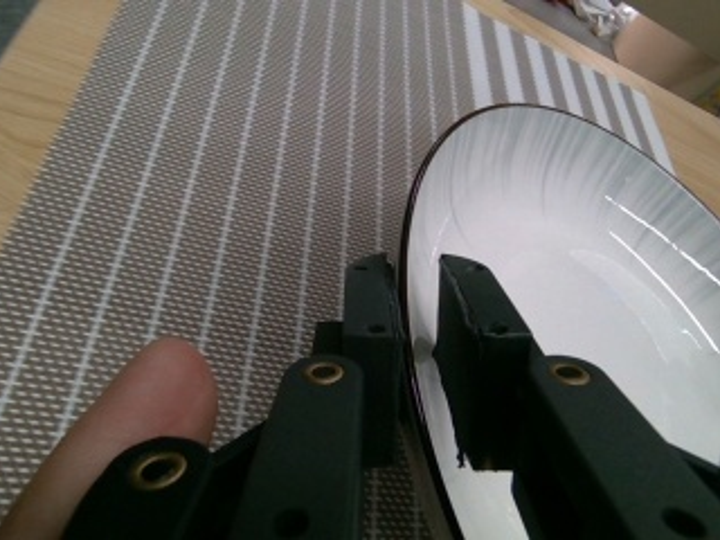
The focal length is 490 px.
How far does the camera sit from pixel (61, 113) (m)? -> Around 0.142 m.
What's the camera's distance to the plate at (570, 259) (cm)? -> It's roughly 17.6 cm from the lens.
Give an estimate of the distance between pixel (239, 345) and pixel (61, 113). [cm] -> Just about 8.5 cm.
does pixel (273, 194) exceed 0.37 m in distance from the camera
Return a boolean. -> false
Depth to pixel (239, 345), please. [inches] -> 5.3 in or so.
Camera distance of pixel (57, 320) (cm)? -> Its depth is about 11.8 cm.
